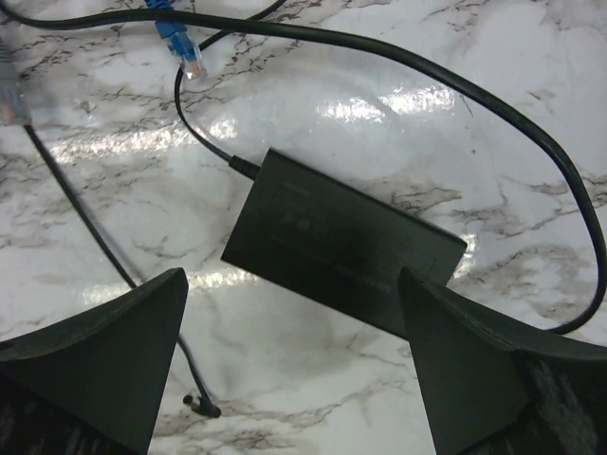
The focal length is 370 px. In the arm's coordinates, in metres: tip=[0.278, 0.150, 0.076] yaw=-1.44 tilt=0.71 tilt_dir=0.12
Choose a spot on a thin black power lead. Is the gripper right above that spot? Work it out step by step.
Thin black power lead: at (30, 132)
Spot straight below the gripper: (292, 262)
Offset right in the picture ≈ -0.140 m
Offset up in the picture ≈ 0.065 m
Picture right, in the arm's axes = (cos(yaw), sin(yaw)) = (cos(-1.44), sin(-1.44)) = (0.130, -0.991)
Picture up, in the arm's axes = (-sin(yaw), cos(yaw)) = (0.991, 0.130)
Move = offset right × picture right + offset up × picture up = -0.140 × (0.130, -0.991) + 0.065 × (0.991, 0.130) = (0.046, 0.147) m
Goal = tip + move = (0.278, 0.150) + (0.046, 0.147) = (0.324, 0.297) m
Distance to move = √(0.046² + 0.147²) = 0.154 m
Lined up (within 0.02 m)? 0.154 ≥ 0.02, so no
